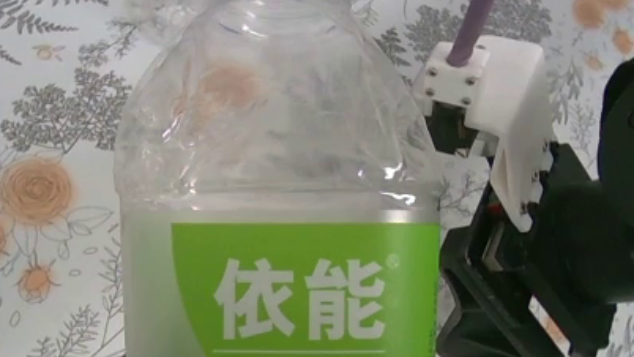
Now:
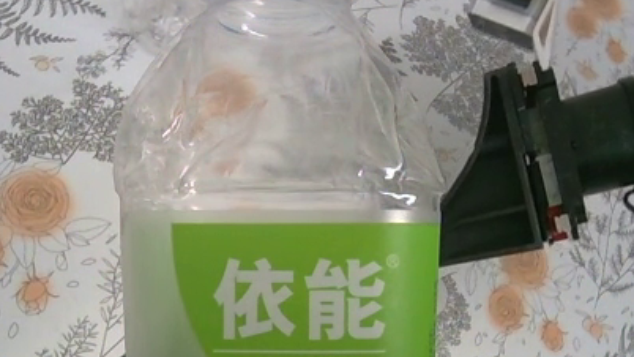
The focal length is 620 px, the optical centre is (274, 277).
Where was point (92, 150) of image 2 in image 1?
[94, 139]
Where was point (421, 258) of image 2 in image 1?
moved
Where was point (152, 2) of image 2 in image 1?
out of view
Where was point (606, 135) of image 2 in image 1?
moved
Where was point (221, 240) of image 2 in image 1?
moved
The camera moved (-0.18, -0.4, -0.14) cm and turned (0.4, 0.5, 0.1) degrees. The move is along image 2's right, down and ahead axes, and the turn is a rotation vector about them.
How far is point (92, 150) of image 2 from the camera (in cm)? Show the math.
Match in image 1: (94, 139)
Lens distortion: small
With the camera's turn undone = (94, 139) rotated by (-0.4, -0.5, -0.1) degrees = (88, 144)
Disparity in y = 144 − 150 = -6 px, too small to triangulate
Depth by eye ≈ 37.1 cm
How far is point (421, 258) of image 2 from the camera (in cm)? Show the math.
Match in image 1: it moved, so can't triangulate
Depth by eye ≈ 9.8 cm
